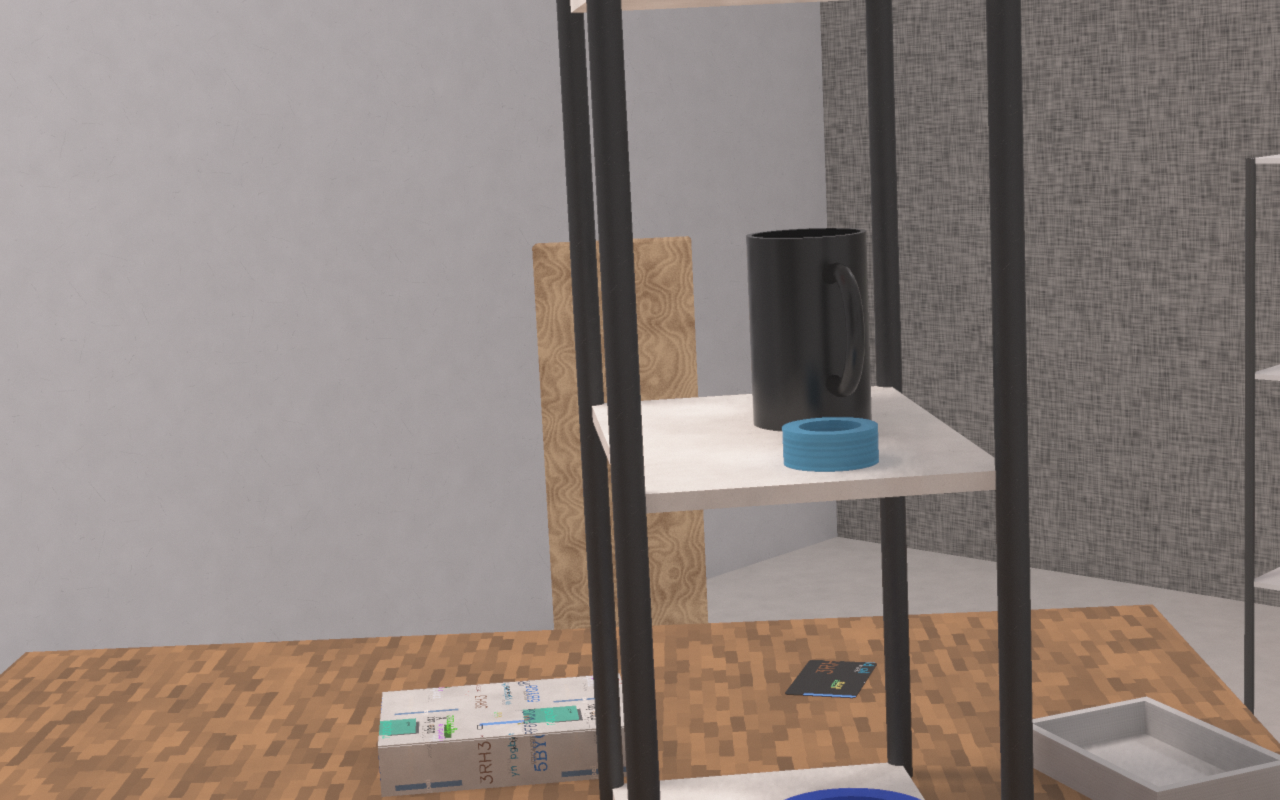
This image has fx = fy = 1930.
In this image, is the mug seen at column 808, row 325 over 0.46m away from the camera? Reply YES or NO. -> YES
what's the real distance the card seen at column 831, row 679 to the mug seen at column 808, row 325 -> approximately 0.5m
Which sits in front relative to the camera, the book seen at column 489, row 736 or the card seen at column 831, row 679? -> the book
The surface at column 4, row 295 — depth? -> approximately 3.7m
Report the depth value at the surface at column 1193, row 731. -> approximately 1.3m
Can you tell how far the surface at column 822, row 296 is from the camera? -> approximately 1.1m
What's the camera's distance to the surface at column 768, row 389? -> approximately 1.1m
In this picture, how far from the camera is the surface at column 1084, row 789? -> approximately 1.2m
